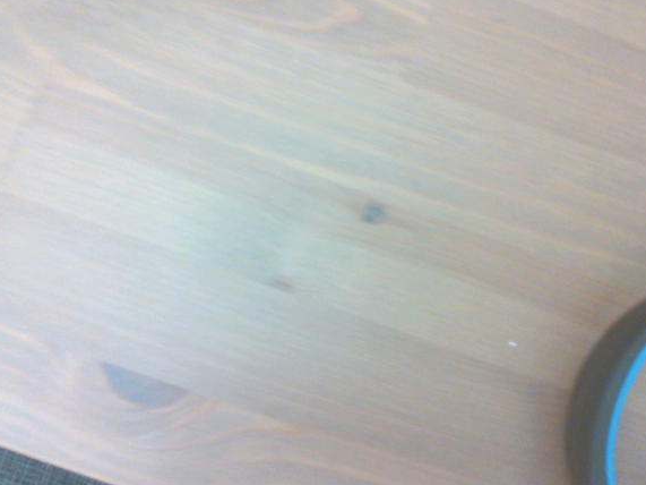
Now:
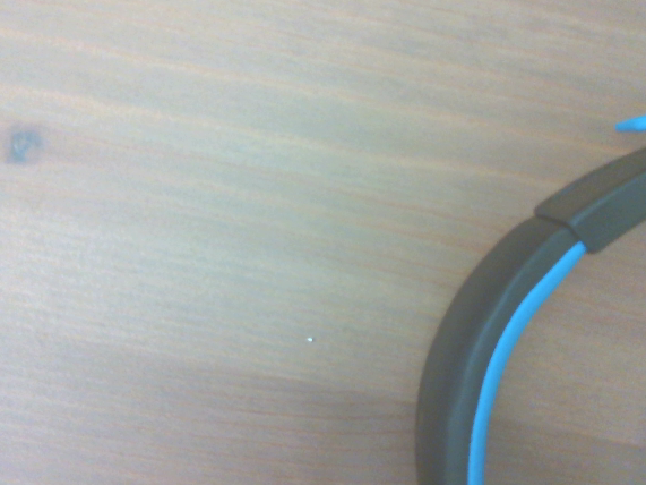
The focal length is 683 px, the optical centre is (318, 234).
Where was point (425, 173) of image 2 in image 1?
[595, 260]
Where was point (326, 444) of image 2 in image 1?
[512, 404]
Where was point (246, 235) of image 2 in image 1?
[486, 279]
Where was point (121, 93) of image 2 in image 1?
[431, 190]
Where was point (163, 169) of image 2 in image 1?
[447, 235]
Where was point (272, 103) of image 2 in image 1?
[514, 208]
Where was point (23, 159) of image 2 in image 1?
[372, 220]
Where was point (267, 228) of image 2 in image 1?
[499, 277]
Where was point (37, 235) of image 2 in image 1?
[373, 261]
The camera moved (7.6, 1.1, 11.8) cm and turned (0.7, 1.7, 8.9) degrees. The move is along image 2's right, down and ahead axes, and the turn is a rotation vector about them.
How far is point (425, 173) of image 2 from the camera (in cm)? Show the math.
Match in image 1: (595, 260)
Lens distortion: small
Without the rotation = (595, 260) rotated by (-0.7, -1.7, -8.9) degrees = (573, 227)
Disparity in x = 573 - 425 = 148 px
Pixels from centre = 573 - 318 = 255 px
Depth = (focal length * move right - pixels from centre * move ahead) / disparity = (683 * 7.6 - 255 * 11.8) / 148 = (5190.8 - 3009) / 148 = 2181.8 / 148 = 14.7 cm
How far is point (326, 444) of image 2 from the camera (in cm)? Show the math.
Match in image 1: (512, 404)
Lens distortion: small
Without the rotation = (512, 404) rotated by (-0.7, -1.7, -8.9) degrees = (515, 381)
Disparity in x = 515 - 326 = 189 px
Pixels from centre = 515 - 318 = 197 px
Depth = (focal length * move right - pixels from centre * move ahead) / disparity = (683 * 7.6 - 197 * 11.8) / 189 = (5190.8 - 2324.6) / 189 = 2866.2 / 189 = 15.2 cm
